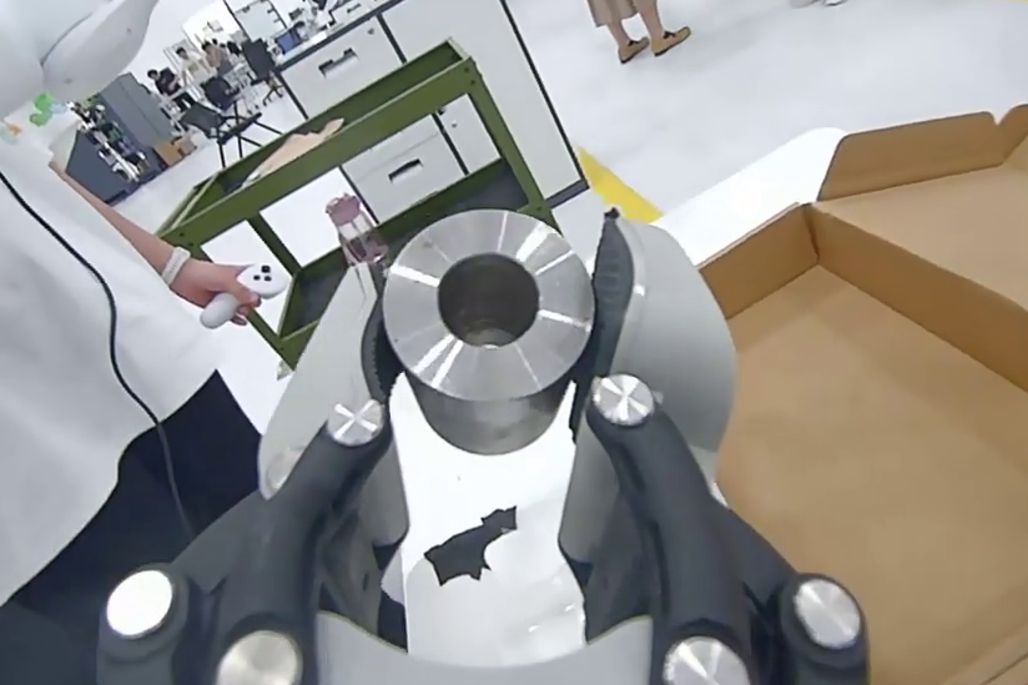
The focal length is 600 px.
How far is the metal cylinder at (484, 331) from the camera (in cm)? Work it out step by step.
Physical size ≈ 3.8 cm
Opposite edges: (404, 369), (590, 283)
Apparent size = √((590 - 404)² + (369 - 283)²) = 205 px
Distance from the camera = focal length · physical size / apparent size = 600 · 3.8 / 205 = 11.1 cm
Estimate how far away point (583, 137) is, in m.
2.547
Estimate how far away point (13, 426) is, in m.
0.500
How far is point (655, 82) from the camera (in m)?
2.601
